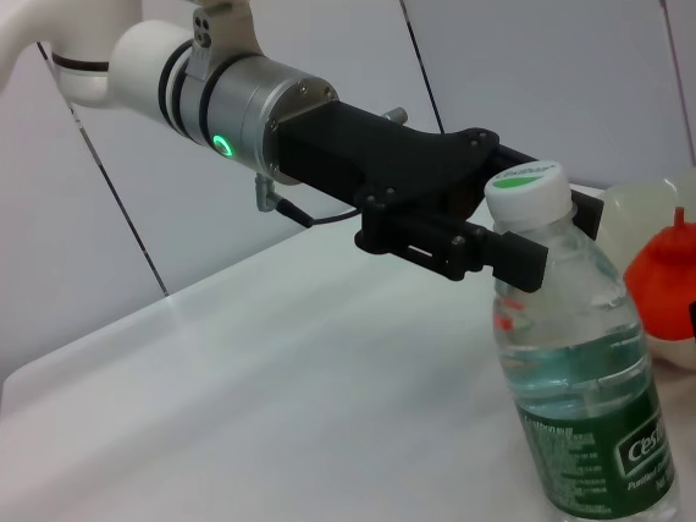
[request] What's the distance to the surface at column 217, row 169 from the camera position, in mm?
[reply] 874 millimeters
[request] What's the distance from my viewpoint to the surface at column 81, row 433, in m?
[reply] 0.630 meters
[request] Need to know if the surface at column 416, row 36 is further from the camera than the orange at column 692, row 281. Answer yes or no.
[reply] yes
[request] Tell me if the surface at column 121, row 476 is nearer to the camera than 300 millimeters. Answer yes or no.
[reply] no
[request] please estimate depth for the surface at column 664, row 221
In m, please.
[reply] 0.534 meters
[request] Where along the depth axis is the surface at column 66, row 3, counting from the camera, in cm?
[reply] 41.0 centimeters
